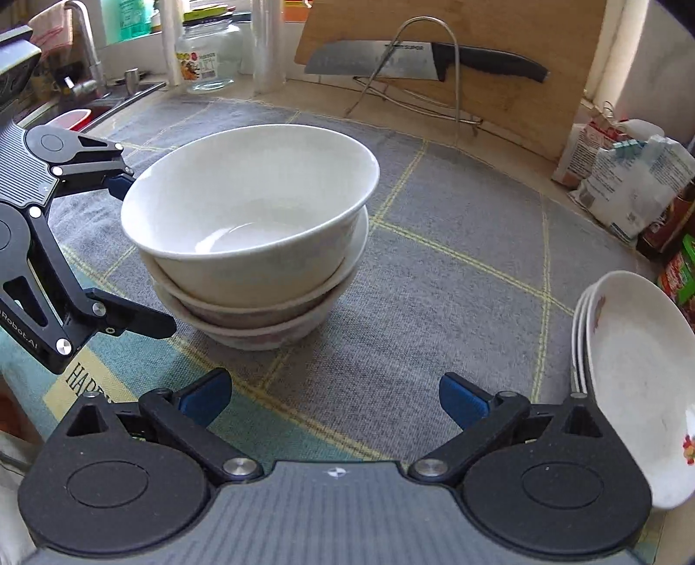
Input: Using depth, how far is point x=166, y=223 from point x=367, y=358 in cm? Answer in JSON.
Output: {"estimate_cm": 12.7}
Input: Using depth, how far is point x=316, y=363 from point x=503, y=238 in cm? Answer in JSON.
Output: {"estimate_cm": 19.0}
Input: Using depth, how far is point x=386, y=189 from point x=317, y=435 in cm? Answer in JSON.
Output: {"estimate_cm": 20.8}
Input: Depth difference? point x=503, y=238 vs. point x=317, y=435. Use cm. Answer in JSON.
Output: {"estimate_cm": 9.3}
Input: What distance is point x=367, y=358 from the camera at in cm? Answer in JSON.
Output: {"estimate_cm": 17.8}
